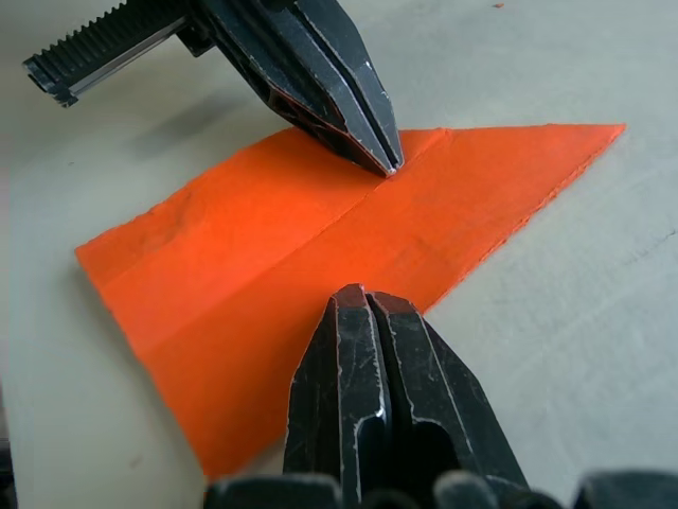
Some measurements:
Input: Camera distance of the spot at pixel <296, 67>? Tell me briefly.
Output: Roughly 113 millimeters from the viewpoint.
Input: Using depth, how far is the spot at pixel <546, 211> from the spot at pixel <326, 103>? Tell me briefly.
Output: 67 millimeters or so.
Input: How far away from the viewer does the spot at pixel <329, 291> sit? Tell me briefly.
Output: 110 millimeters, roughly.
